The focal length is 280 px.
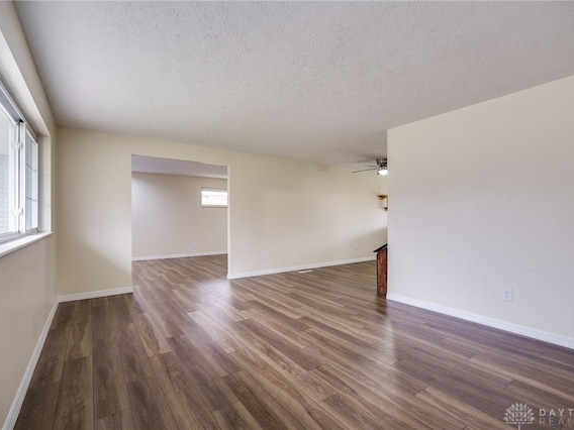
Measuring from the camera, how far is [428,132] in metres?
3.27

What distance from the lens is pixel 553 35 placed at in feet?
5.81

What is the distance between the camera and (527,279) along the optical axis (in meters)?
2.51

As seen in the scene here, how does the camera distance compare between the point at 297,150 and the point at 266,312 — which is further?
the point at 297,150

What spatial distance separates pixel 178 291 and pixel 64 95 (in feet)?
9.10

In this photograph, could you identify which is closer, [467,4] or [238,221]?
[467,4]

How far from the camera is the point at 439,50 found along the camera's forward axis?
195 cm

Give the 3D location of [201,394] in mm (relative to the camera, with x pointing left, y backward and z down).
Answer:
(533, -1745, 1126)

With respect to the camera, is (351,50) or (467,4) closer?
(467,4)

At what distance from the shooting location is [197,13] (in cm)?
162

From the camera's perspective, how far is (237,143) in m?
4.48

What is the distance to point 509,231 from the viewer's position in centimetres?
263

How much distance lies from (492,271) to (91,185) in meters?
4.96

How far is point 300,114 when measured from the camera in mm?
3196

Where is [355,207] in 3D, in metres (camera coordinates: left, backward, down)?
(-1.68, -6.69, -0.19)

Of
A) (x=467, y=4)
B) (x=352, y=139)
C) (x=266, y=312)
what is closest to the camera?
(x=467, y=4)

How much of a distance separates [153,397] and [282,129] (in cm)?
316

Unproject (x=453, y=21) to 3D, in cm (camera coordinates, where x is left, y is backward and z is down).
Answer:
(-102, -166, -118)

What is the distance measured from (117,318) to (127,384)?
142 centimetres

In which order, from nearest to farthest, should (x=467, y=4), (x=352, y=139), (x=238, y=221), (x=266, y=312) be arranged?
(x=467, y=4) → (x=266, y=312) → (x=352, y=139) → (x=238, y=221)

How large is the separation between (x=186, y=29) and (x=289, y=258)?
4504 millimetres

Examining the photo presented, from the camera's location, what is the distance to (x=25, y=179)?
102 inches

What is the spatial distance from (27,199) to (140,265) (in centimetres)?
388
